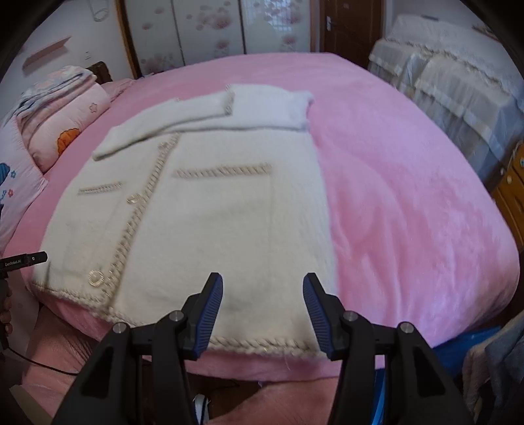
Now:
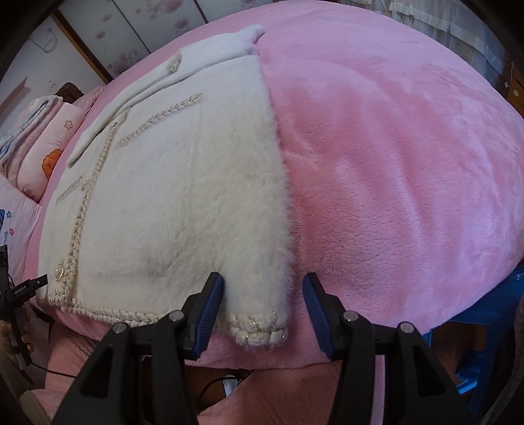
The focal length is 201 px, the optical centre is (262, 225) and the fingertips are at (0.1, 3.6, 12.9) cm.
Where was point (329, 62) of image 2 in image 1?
[367, 163]
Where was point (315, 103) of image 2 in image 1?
[355, 206]
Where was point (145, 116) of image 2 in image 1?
[209, 158]
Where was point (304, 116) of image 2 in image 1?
[347, 217]
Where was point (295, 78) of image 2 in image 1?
[343, 178]
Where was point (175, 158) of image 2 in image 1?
[254, 223]
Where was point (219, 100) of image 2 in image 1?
[288, 181]
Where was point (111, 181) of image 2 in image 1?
[174, 212]
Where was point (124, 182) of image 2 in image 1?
[194, 221]
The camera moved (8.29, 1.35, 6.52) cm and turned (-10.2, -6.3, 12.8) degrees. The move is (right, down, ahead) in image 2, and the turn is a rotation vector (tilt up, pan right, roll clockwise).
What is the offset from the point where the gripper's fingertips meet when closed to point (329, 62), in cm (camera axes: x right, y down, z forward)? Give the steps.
Same point in image 1: (367, 163)
Lens distortion: large, but it has little effect on this depth
With the camera's turn undone = (367, 163) rotated by (10.2, 6.3, -12.8) degrees = (384, 87)
Shift in x = 384 − 329 = 55 px
Pixels from centre = 384 − 262 = 122 px
Depth = (focal length × move right − pixels from centre × move ahead) ÷ shift = (201 × 8.29 − 122 × 6.52) ÷ 55 = (1666.29 − 795.44) ÷ 55 = 870.85 ÷ 55 = 15.8 cm
Right of the camera ≈ 7.5 cm
Down from the camera ≈ -18.2 cm
Offset = (right, down, depth) − fingertips = (7.5, -18.2, 15.8) − (0.1, 3.6, 12.9) = (7.4, -21.8, 2.9) cm
Would closing now pinch that exact spot? no
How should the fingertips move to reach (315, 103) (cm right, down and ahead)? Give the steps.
Same point in image 1: (355, 206)
Lens distortion: large, but it has little effect on this depth
With the camera's turn undone = (355, 206) rotated by (10.2, 6.3, -12.8) degrees = (377, 141)
Shift in x = 377 − 315 = 62 px
Pixels from centre = 377 − 262 = 115 px
Depth = (focal length × move right − pixels from centre × move ahead) ÷ shift = (201 × 8.29 − 115 × 6.52) ÷ 62 = (1666.29 − 749.8) ÷ 62 = 916.49 ÷ 62 = 14.8 cm
Right of the camera ≈ 4.7 cm
Down from the camera ≈ -10.7 cm
Offset = (right, down, depth) − fingertips = (4.7, -10.7, 14.8) − (0.1, 3.6, 12.9) = (4.6, -14.3, 1.9) cm
Would closing now pinch that exact spot? no
